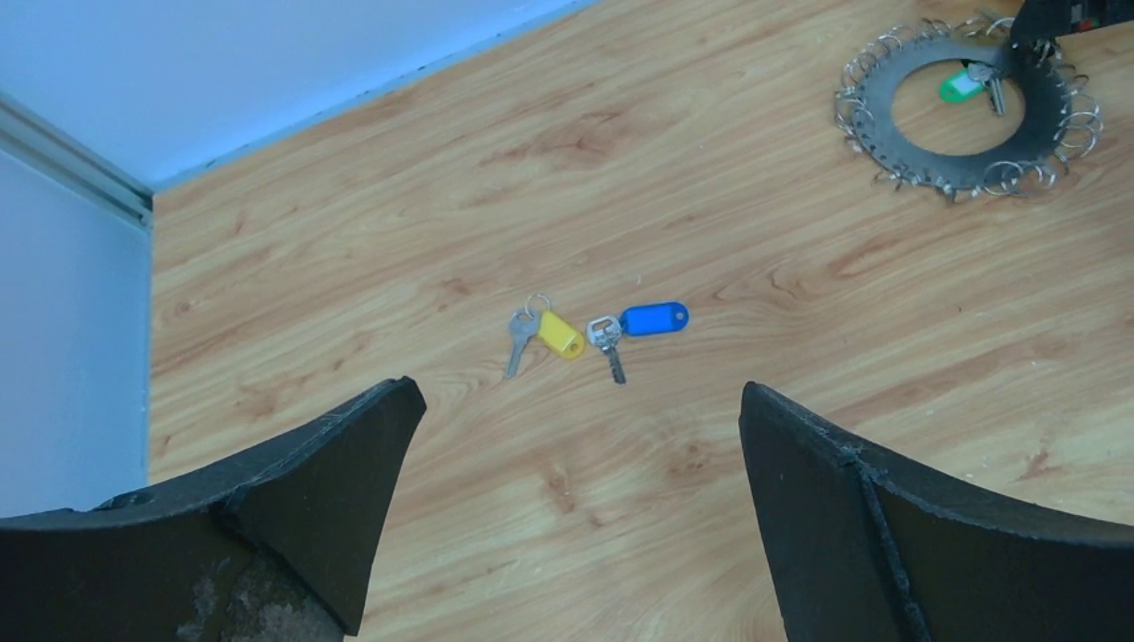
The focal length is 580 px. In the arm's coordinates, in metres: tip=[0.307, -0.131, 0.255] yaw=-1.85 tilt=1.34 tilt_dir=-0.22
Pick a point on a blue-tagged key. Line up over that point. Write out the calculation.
Blue-tagged key: pixel (659, 317)
Where the gripper would land: (665, 514)
Offset right in the picture: about 0.005 m
Offset up in the picture: about 0.131 m
Picture right, in the arm's axes = (cos(yaw), sin(yaw)) = (cos(-1.85), sin(-1.85)) = (-0.276, -0.961)
Picture up, in the arm's axes = (-sin(yaw), cos(yaw)) = (0.961, -0.276)
Move = offset right * picture right + offset up * picture up = 0.005 * (-0.276, -0.961) + 0.131 * (0.961, -0.276) = (0.125, -0.041) m
Goal = tip + move = (0.307, -0.131) + (0.125, -0.041) = (0.432, -0.172) m
Distance to move = sqrt(0.125^2 + (-0.041)^2) = 0.132 m
Lined up before moving (within 0.02 m)? 0.132 >= 0.02, so no
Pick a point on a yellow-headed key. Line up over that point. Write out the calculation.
Yellow-headed key: pixel (564, 340)
Where the gripper would land: (665, 514)
Offset right in the picture: about -0.064 m
Offset up in the picture: about 0.121 m
Picture right, in the arm's axes = (cos(yaw), sin(yaw)) = (cos(-1.85), sin(-1.85)) = (-0.276, -0.961)
Picture up, in the arm's axes = (-sin(yaw), cos(yaw)) = (0.961, -0.276)
Move = offset right * picture right + offset up * picture up = -0.064 * (-0.276, -0.961) + 0.121 * (0.961, -0.276) = (0.134, 0.028) m
Goal = tip + move = (0.307, -0.131) + (0.134, 0.028) = (0.441, -0.103) m
Distance to move = sqrt(0.134^2 + 0.028^2) = 0.137 m
Lined up before moving (within 0.02 m)? 0.137 >= 0.02, so no
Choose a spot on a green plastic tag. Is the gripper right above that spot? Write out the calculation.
Green plastic tag: pixel (962, 87)
Where the gripper would land: (665, 514)
Offset right in the picture: about 0.237 m
Offset up in the picture: about 0.291 m
Picture right, in the arm's axes = (cos(yaw), sin(yaw)) = (cos(-1.85), sin(-1.85)) = (-0.276, -0.961)
Picture up, in the arm's axes = (-sin(yaw), cos(yaw)) = (0.961, -0.276)
Move = offset right * picture right + offset up * picture up = 0.237 * (-0.276, -0.961) + 0.291 * (0.961, -0.276) = (0.214, -0.308) m
Goal = tip + move = (0.307, -0.131) + (0.214, -0.308) = (0.521, -0.439) m
Distance to move = sqrt(0.214^2 + (-0.308)^2) = 0.375 m
Lined up (within 0.02 m)? 0.375 >= 0.02, so no
